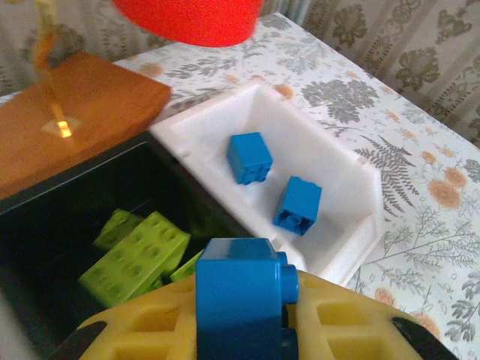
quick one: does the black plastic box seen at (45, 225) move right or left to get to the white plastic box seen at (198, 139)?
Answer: right
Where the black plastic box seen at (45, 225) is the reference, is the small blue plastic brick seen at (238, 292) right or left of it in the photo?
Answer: right
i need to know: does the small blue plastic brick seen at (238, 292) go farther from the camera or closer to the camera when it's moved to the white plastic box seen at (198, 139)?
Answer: farther
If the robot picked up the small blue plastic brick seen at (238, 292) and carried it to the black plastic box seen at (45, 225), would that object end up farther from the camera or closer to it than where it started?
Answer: farther
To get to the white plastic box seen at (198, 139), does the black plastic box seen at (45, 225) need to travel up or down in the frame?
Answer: up
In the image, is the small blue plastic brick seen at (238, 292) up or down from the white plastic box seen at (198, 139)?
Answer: down
